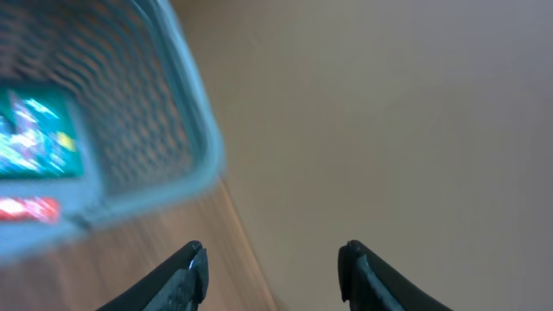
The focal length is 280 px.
Checking alignment with the red packet: does the arm go left or right?

left

Would you say the basket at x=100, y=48 is left or right of the gripper?

left

What is the depth gap between the gripper fingertips and the red packet, along the approach direction only (cm)?

23.5

If the end effector travels 20 centimetres straight along where it's pointed, does it stop short of the basket?

yep

